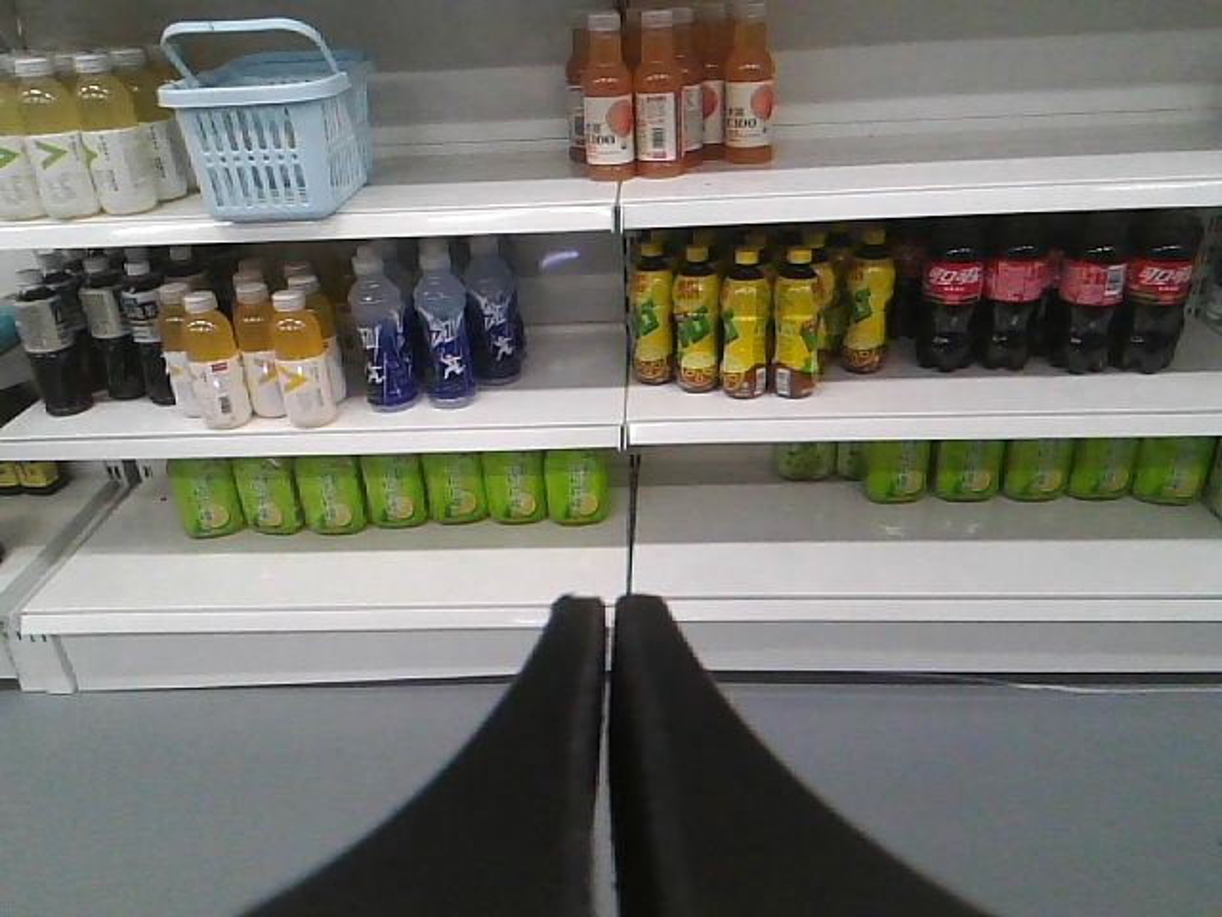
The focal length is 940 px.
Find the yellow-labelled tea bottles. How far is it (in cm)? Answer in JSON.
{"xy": [755, 316], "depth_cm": 126.0}
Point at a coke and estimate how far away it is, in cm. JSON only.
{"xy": [1091, 287], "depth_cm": 127.4}
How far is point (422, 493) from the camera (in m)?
1.524
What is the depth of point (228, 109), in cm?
105.9
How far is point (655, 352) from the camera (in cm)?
135.7
